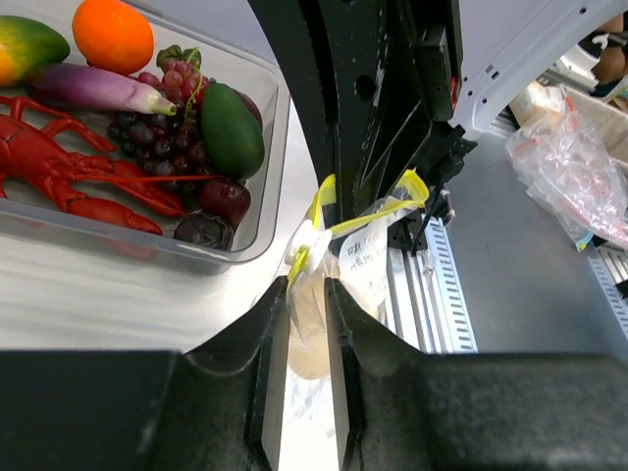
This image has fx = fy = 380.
Prompt: Suppose a hand passes sideways just in front of the lens, blocking the red lobster later than the green avocado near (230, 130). From which side, right or left, did it enter?
[A] left [B] right
Response: [B]

Prompt: Which side of the frame, left or right, would you cut away to lose the green avocado while keeping the red lobster?
[A] left [B] right
Response: [B]

